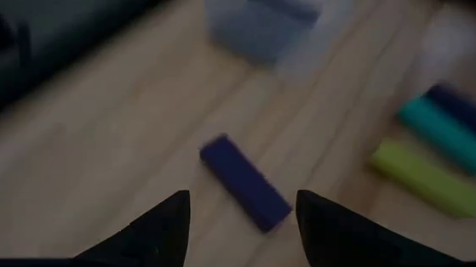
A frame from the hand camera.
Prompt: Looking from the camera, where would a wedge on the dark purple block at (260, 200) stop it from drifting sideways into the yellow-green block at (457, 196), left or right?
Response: right

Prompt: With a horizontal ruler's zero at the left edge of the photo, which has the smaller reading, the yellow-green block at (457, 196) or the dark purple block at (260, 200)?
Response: the dark purple block

